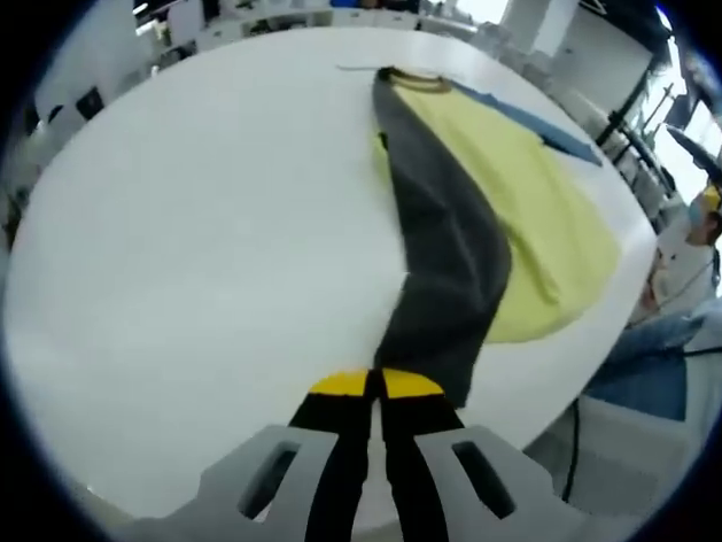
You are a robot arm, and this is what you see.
Distance of pixel <458, 420> from the lens? Give it in millimeters.
62 millimeters, roughly.

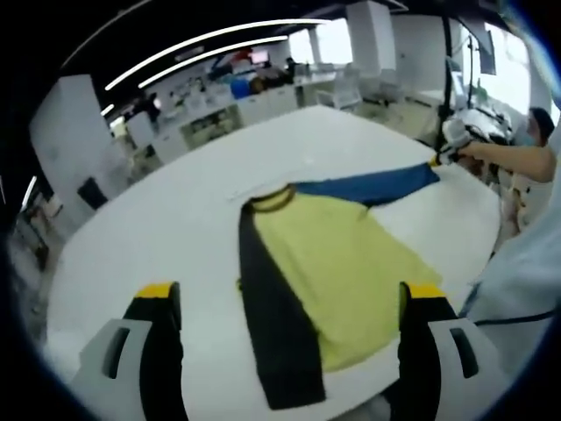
Distance of pixel <267, 128> from the lens? Give it in millimeters.
913 millimeters, roughly.

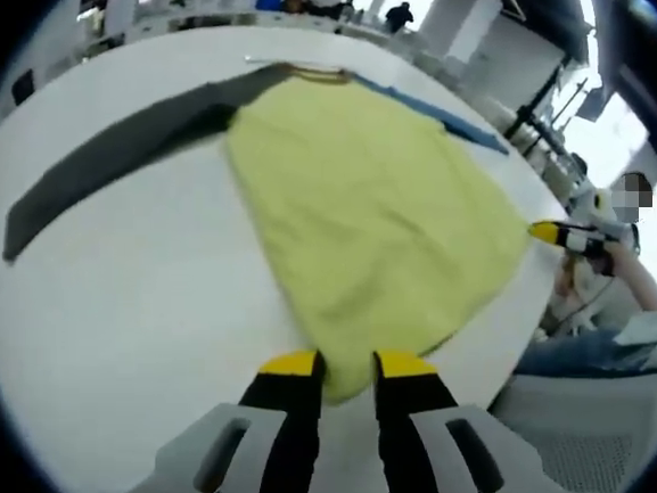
Distance of pixel <297, 279> from the lens? Give it in millimeters.
141 millimeters, roughly.

